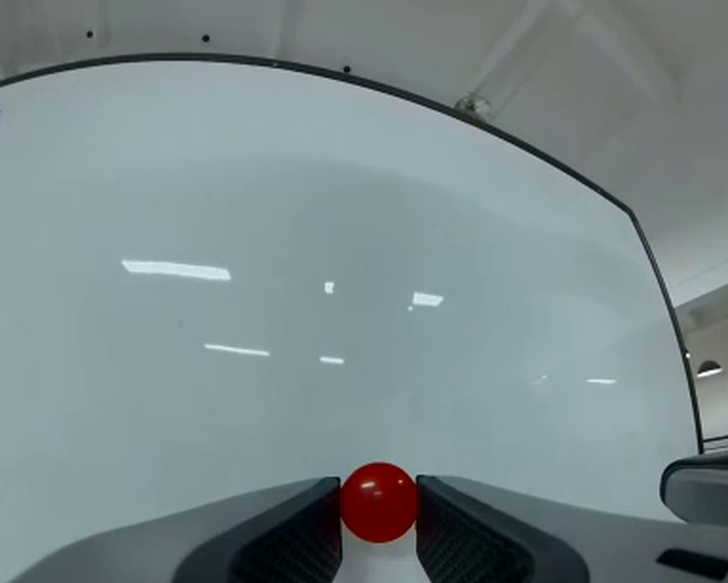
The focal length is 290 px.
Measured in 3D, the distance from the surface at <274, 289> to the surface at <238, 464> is nine centimetres.
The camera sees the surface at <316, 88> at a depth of twenty-five centimetres.
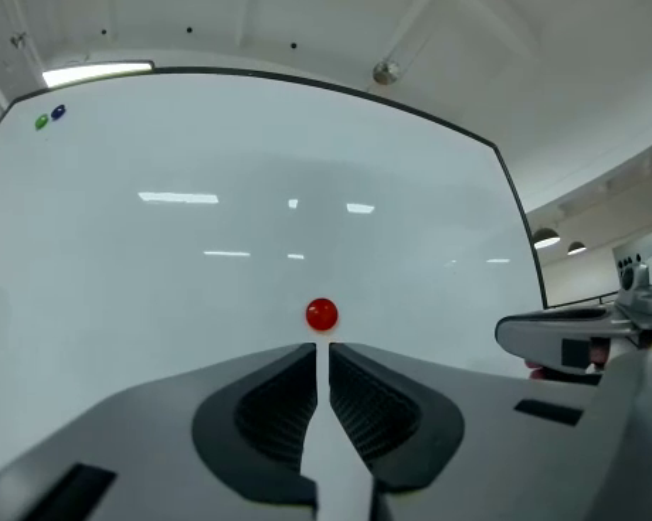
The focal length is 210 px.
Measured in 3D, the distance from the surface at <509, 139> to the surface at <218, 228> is two hundred ninety-one centimetres.
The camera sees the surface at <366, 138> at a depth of twenty-eight centimetres.
